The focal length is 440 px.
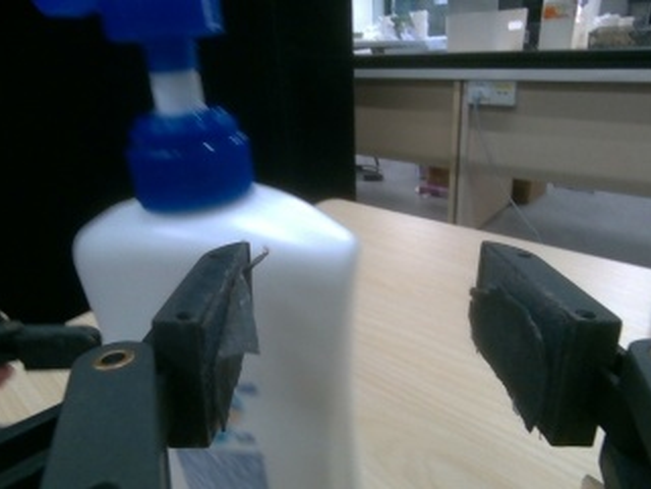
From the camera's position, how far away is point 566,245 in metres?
1.879

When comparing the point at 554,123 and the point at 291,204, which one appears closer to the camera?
the point at 291,204

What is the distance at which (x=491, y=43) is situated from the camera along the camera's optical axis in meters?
1.528

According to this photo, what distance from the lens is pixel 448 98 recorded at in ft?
5.543

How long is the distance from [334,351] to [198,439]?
0.071 m

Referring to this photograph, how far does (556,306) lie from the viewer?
0.073 m

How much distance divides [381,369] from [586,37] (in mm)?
1469

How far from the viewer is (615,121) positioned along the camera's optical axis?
1.371 m

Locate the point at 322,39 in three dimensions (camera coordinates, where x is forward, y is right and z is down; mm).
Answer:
(1374, -10, -637)

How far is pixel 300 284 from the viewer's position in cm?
12.6

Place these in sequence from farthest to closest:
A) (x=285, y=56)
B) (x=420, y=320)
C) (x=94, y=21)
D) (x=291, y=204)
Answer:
(x=285, y=56) → (x=94, y=21) → (x=420, y=320) → (x=291, y=204)

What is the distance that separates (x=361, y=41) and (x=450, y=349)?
189.4 centimetres

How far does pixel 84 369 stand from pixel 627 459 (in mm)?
82

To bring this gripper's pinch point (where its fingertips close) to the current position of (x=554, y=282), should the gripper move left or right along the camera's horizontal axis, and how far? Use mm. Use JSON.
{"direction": "right", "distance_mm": 33}

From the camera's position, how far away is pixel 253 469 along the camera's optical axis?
0.514 ft

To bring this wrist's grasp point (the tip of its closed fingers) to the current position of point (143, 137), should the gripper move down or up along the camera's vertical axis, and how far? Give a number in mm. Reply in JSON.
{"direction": "up", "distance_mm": 38}

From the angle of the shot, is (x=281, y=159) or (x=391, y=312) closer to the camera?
(x=391, y=312)

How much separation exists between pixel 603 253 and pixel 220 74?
1627 millimetres

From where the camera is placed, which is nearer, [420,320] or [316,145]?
[420,320]

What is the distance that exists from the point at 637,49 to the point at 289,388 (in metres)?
1.156

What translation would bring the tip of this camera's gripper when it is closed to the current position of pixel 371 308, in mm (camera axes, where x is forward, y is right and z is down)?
(322, 36, 54)

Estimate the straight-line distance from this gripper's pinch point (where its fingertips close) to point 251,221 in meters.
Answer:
0.037

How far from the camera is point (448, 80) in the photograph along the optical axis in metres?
1.659

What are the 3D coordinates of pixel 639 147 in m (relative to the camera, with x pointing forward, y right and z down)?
(1.359, 0.972, -0.299)

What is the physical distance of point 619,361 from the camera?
0.230ft

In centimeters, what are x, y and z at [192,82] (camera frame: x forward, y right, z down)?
(12.1, -3.7, -4.4)

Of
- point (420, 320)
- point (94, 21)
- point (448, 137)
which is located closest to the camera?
point (420, 320)
